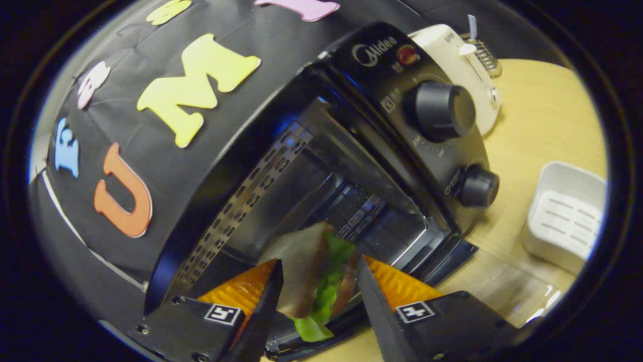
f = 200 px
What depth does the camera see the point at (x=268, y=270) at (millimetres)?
117 millimetres or so.

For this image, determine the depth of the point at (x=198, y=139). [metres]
It's about 0.436 metres away.

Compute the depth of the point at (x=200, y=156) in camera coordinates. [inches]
Around 17.5 inches.

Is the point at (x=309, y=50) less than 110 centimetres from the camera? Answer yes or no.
Yes

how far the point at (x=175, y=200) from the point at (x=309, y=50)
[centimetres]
The distance is about 61.9 centimetres.

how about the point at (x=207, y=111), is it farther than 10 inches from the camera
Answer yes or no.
Yes

